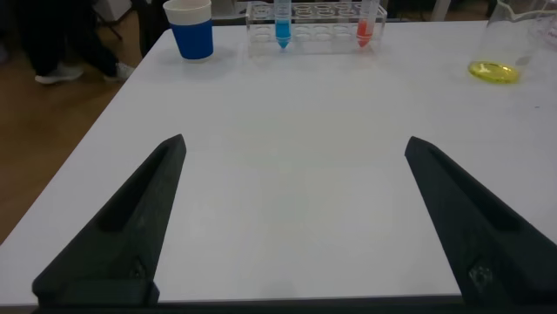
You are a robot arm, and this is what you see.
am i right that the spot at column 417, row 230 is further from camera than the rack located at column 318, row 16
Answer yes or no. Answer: No
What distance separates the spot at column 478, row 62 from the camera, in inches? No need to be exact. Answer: 17 inches, roughly.
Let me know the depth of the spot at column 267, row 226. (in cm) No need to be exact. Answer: Close to 26 centimetres.
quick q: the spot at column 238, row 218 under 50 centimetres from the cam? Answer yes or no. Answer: Yes
